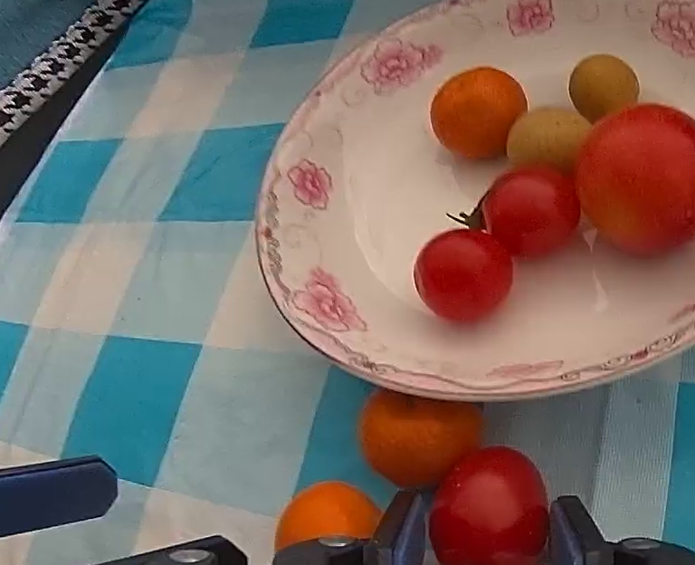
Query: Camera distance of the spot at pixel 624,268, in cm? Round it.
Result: 19 cm
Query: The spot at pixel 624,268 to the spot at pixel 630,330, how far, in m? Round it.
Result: 0.03 m
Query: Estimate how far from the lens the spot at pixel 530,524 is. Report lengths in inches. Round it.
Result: 5 in
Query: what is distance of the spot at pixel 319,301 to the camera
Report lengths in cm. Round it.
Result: 21 cm
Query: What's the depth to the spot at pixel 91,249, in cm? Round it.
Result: 32 cm
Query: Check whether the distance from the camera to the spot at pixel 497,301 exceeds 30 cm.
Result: no
